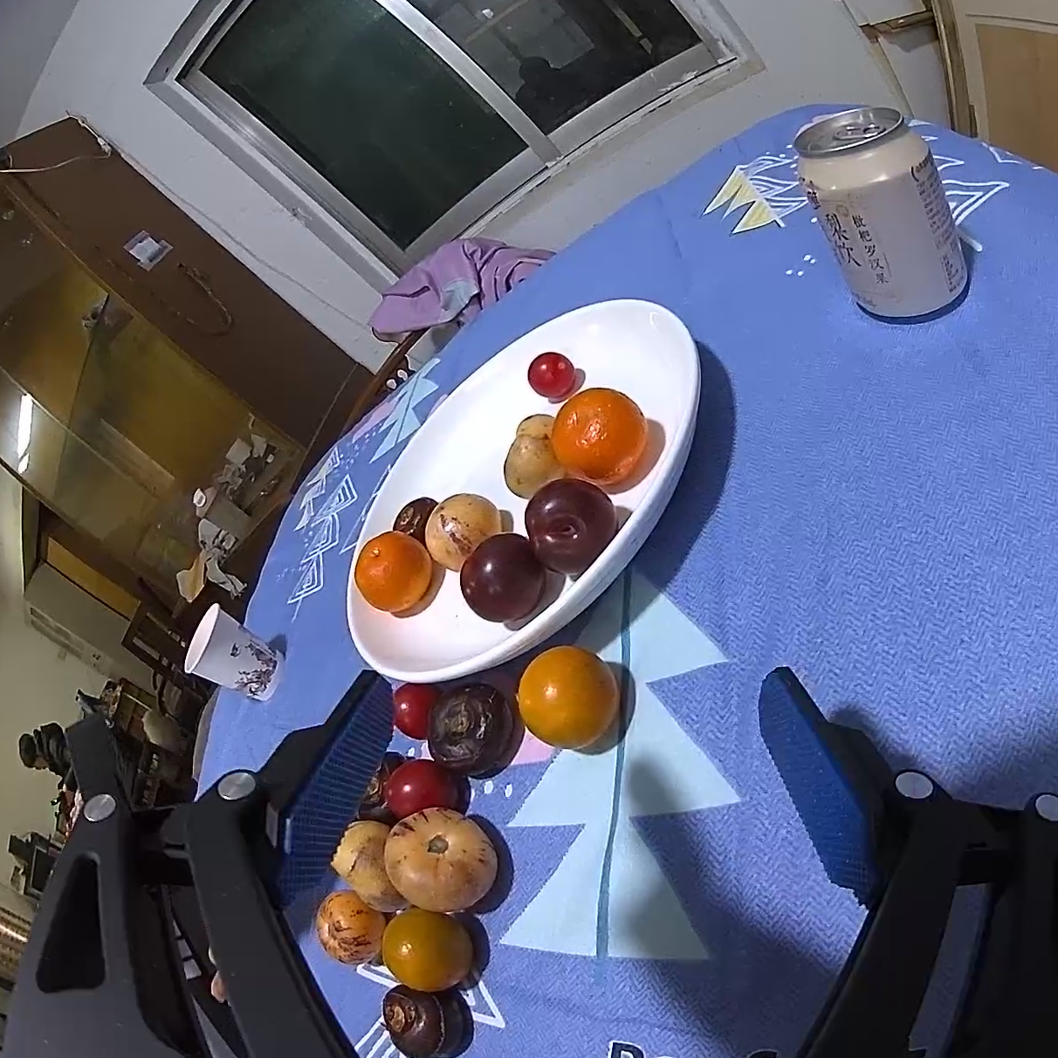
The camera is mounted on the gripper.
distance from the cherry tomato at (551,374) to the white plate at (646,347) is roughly 6.6 cm
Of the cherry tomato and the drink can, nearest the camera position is the drink can.
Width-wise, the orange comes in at 3.9 cm.
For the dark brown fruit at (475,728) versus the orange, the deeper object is the dark brown fruit.
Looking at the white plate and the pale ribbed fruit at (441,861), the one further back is the white plate.
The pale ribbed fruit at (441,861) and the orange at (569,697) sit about 8.3 cm from each other.
